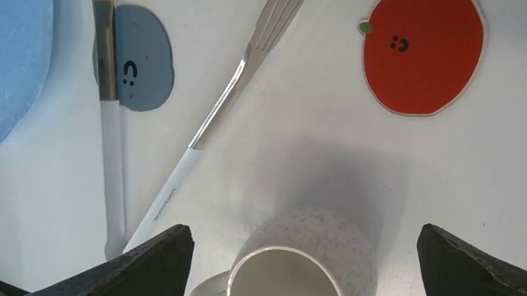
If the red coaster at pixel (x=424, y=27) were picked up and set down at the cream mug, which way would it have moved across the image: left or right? left
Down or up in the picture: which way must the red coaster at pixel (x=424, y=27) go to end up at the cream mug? down
